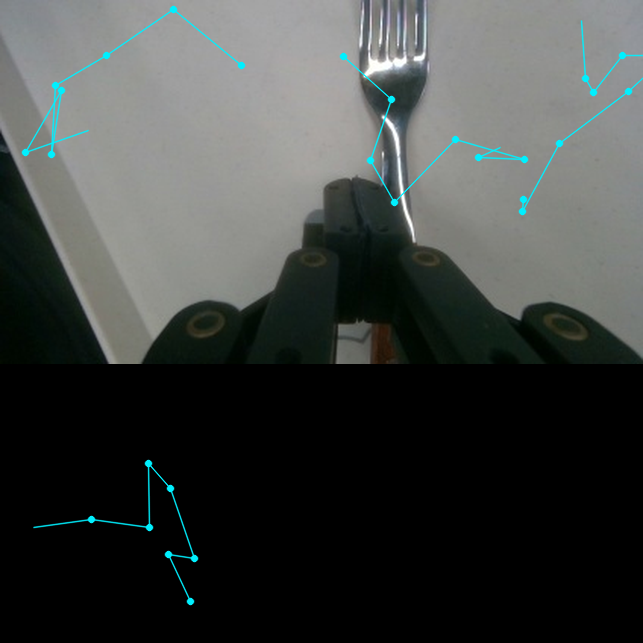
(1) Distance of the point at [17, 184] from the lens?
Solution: Seen from the camera, the point at [17, 184] lies at a depth of 7.1 inches.
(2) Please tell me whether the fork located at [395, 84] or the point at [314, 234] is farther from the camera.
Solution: Of the fork located at [395, 84] and the point at [314, 234], the more distant from the viewpoint is the fork located at [395, 84].
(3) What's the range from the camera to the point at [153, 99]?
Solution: From the viewpoint of this photo, the point at [153, 99] is 5.4 inches away.
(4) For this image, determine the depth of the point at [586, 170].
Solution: The z-distance from the camera to the point at [586, 170] is 4.2 inches.
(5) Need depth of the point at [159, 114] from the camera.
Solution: The point at [159, 114] sits 5.3 inches from the camera.
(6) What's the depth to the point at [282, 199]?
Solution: The camera is separated from the point at [282, 199] by 4.8 inches.
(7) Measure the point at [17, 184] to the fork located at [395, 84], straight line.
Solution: distance from the point at [17, 184] to the fork located at [395, 84] is roughly 8.2 inches
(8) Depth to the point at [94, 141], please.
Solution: The point at [94, 141] has a depth from the camera of 5.5 inches.
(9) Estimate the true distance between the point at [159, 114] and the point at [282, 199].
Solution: The vector from the point at [159, 114] to the point at [282, 199] has a length of 2.5 inches.
